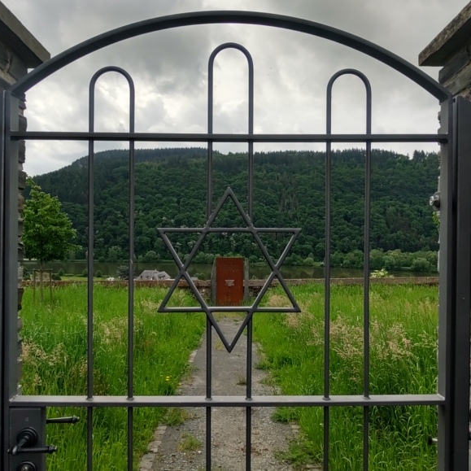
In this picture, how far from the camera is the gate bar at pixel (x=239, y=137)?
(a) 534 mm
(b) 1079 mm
b
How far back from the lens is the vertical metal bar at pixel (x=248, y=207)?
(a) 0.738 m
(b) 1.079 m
b
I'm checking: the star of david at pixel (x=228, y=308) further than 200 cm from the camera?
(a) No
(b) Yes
a
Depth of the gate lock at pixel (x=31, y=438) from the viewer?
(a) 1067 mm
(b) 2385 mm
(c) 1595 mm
a
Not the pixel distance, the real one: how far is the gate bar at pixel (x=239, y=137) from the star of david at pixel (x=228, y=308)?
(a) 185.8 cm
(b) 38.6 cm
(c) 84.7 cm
b
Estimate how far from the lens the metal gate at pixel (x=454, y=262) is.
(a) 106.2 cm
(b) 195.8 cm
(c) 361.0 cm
a
